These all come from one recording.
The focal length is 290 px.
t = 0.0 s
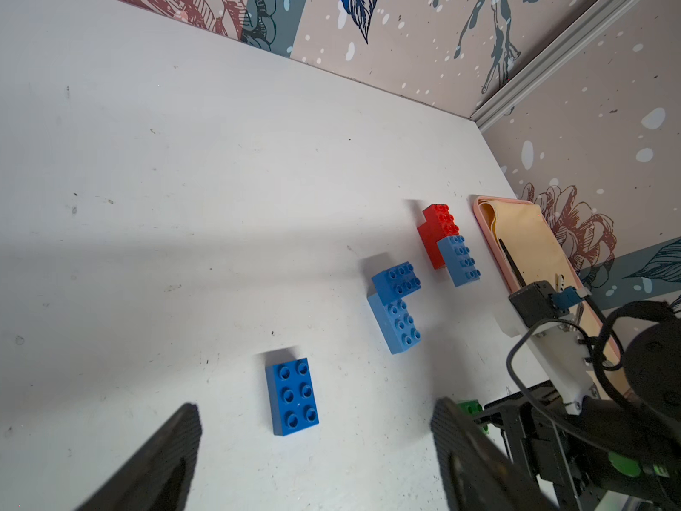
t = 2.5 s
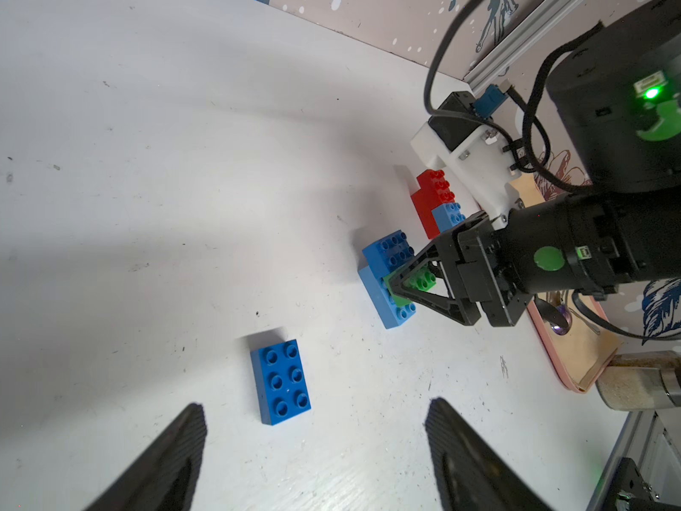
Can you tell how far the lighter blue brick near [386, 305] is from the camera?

11.4 inches

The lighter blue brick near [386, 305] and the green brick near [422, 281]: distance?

1.6 inches

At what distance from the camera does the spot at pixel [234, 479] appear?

7.2 inches

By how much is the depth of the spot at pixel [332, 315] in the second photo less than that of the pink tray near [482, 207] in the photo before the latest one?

11.2 inches

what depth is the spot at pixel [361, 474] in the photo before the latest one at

10.0 inches

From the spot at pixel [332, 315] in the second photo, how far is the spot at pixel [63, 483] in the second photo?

7.8 inches

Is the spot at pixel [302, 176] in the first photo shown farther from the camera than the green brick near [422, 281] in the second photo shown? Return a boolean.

True

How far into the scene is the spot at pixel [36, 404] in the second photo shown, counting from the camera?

5.5 inches

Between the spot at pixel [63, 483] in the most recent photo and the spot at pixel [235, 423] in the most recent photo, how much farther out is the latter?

2.2 inches

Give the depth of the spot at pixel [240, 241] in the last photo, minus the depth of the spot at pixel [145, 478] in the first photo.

7.1 inches

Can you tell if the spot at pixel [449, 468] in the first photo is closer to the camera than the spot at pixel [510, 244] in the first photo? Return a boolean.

True

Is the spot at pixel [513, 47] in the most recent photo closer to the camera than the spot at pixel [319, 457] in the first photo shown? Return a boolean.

False

